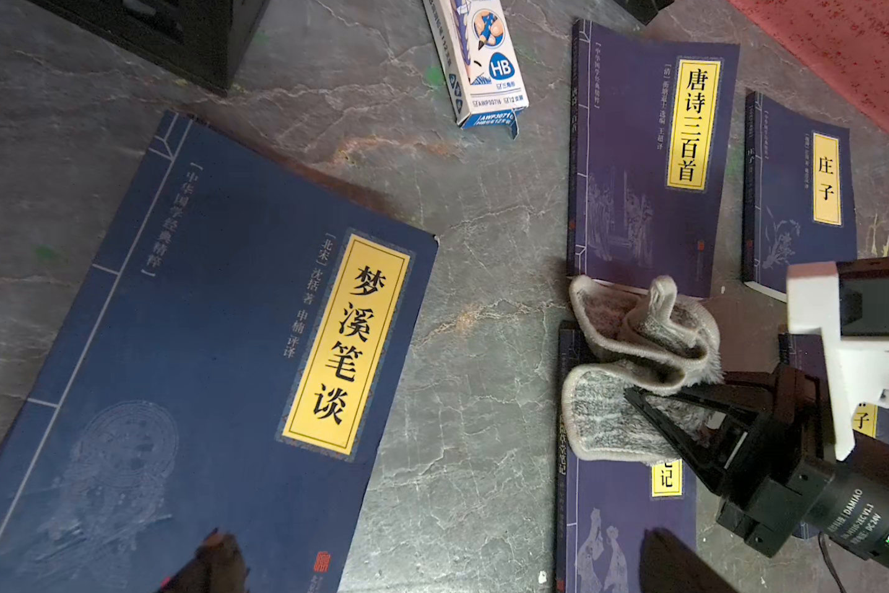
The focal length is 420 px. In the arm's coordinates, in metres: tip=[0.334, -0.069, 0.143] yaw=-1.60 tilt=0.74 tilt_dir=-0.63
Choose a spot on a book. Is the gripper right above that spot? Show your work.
Book: at (619, 558)
Spot straight below the gripper: (338, 465)
Error right in the image ≈ 0.200 m
Error up in the image ≈ -0.081 m
Image right, in the arm's axes = (cos(yaw), sin(yaw)) = (cos(-1.60), sin(-1.60)) = (-0.029, -1.000)
Image up, in the arm's axes = (-sin(yaw), cos(yaw)) = (1.000, -0.029)
Move = error right * image right + error up * image up = 0.200 * (-0.029, -1.000) + (-0.081) * (1.000, -0.029) = (-0.087, -0.198) m
Goal = tip + move = (0.334, -0.069) + (-0.087, -0.198) = (0.247, -0.267) m
Distance to move = sqrt((-0.087)^2 + (-0.198)^2) = 0.216 m
Lined up (within 0.02 m)? 0.216 >= 0.02, so no
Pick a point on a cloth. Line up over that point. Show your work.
Cloth: at (624, 359)
Spot straight below the gripper: (338, 465)
Error right in the image ≈ 0.183 m
Error up in the image ≈ 0.044 m
Image right, in the arm's axes = (cos(yaw), sin(yaw)) = (cos(-1.60), sin(-1.60)) = (-0.029, -1.000)
Image up, in the arm's axes = (-sin(yaw), cos(yaw)) = (1.000, -0.029)
Move = error right * image right + error up * image up = 0.183 * (-0.029, -1.000) + 0.044 * (1.000, -0.029) = (0.039, -0.184) m
Goal = tip + move = (0.334, -0.069) + (0.039, -0.184) = (0.373, -0.253) m
Distance to move = sqrt(0.039^2 + (-0.184)^2) = 0.188 m
Lined up to begin with (within 0.02 m)? 0.188 >= 0.02, so no
